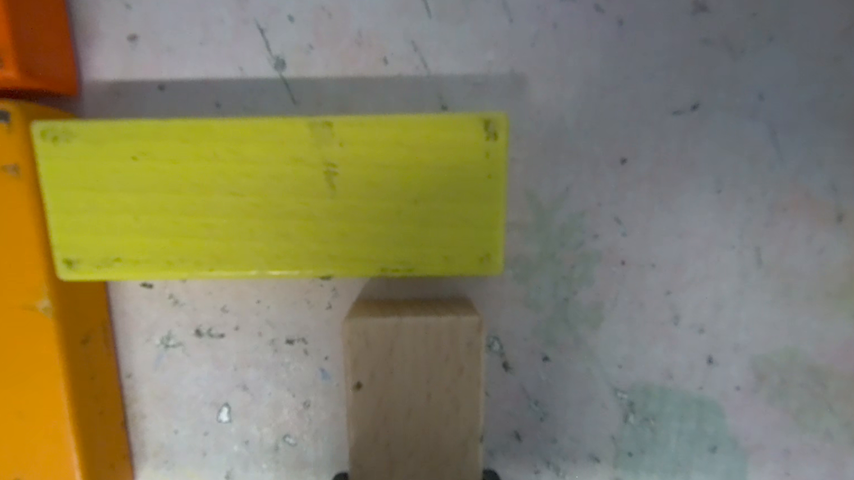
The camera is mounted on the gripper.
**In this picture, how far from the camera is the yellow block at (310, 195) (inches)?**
2.9 in

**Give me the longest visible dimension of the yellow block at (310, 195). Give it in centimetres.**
8.9 cm

